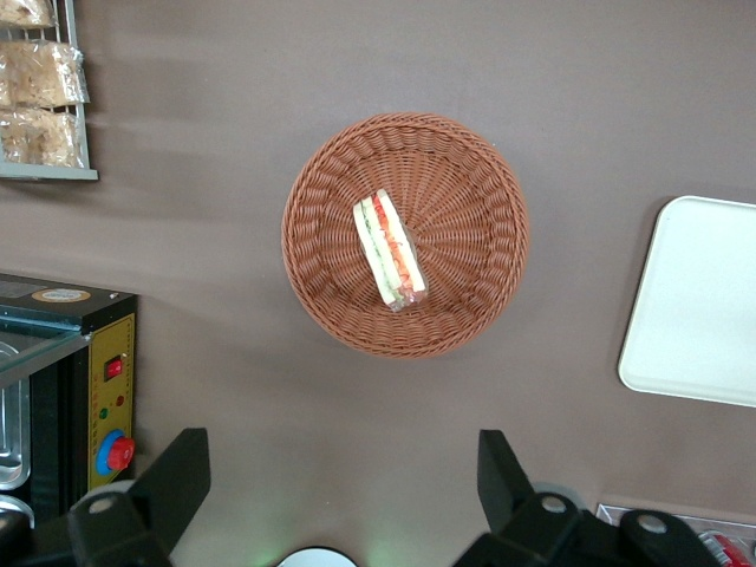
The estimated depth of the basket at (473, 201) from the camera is 57.5 centimetres.
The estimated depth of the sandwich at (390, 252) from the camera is 51.1 centimetres.
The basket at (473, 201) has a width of 29.2 centimetres.
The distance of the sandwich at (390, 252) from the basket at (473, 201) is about 14.1 centimetres.
